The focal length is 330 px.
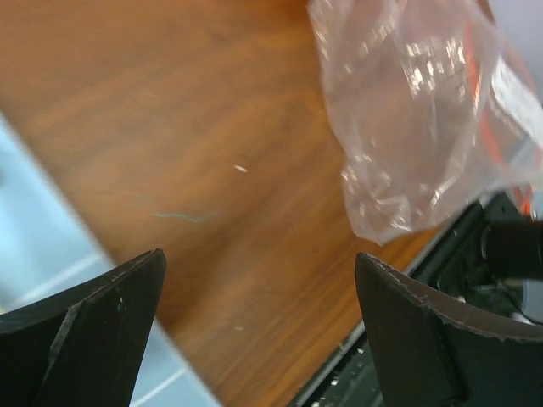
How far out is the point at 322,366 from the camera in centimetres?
25.8

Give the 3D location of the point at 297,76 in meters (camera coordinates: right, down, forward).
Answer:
(0.017, -0.107, 0.273)

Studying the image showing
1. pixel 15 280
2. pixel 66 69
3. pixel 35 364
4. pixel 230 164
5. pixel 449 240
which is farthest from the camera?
pixel 449 240

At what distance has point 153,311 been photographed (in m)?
0.14

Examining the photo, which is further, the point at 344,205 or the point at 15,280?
the point at 344,205

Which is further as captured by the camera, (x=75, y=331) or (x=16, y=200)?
(x=16, y=200)

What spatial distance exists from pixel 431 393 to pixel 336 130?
240 millimetres

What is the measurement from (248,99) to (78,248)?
0.498 feet

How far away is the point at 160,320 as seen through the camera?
203 mm

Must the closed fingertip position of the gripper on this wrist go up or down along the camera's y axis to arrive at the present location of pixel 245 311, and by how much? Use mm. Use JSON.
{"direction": "down", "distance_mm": 50}

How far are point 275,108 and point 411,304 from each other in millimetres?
201

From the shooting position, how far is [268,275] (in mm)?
243

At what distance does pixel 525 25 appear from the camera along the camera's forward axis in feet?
1.55

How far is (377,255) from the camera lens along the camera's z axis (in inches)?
11.84

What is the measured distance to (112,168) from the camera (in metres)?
0.20

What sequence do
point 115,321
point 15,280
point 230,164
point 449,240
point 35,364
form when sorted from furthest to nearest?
point 449,240 > point 230,164 > point 15,280 > point 115,321 > point 35,364

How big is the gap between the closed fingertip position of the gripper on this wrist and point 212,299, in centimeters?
8.9

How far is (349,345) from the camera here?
271 millimetres

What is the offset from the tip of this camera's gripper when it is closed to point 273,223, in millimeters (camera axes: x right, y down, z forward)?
(6, -11, 101)

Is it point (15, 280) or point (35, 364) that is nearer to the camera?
point (35, 364)

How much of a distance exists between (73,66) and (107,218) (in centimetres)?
9.1

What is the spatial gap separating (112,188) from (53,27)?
0.322 feet

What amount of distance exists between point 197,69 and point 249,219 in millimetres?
111

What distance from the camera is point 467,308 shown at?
3.52 inches

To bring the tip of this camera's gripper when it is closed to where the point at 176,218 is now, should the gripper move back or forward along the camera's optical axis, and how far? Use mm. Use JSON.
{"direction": "forward", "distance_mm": 65}

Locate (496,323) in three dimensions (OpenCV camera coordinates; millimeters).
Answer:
(52, 28, 78)

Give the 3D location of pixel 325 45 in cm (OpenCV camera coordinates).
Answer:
(4.1, -13.5, 27.6)
